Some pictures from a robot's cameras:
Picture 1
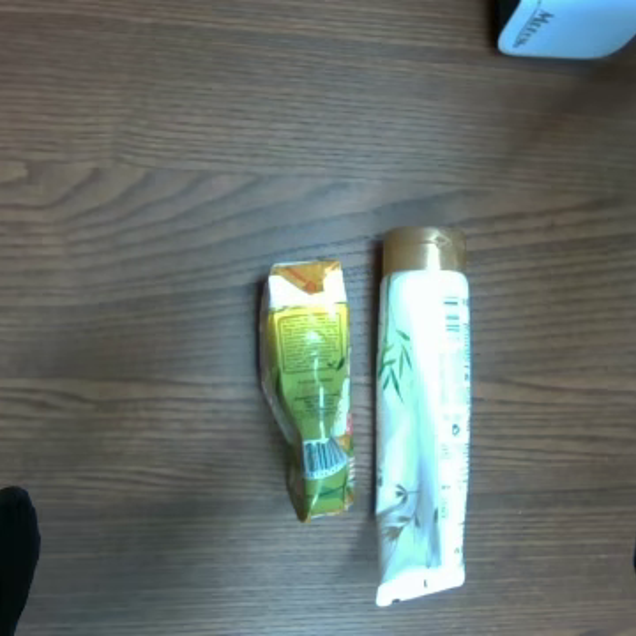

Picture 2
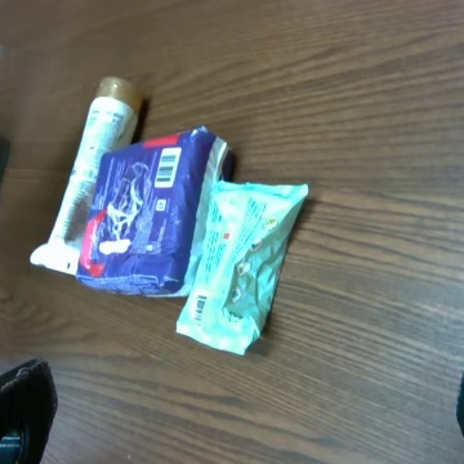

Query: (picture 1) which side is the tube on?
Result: right
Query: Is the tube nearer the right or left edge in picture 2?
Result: left
